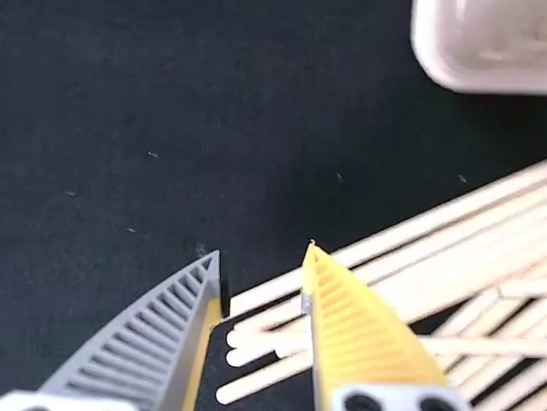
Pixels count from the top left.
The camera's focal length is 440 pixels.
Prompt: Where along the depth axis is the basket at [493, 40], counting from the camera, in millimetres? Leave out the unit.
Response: 146

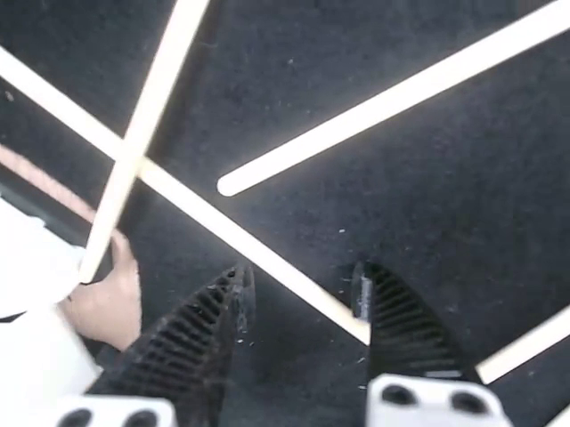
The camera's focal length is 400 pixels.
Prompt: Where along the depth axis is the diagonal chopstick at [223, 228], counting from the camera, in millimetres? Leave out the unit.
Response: 117

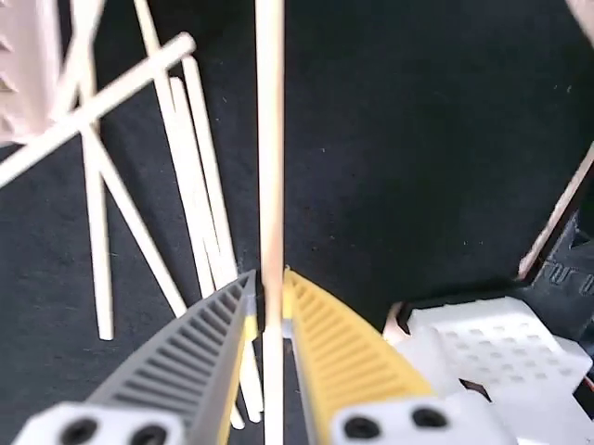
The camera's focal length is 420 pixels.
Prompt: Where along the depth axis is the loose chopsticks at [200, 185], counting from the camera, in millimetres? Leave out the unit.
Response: 214

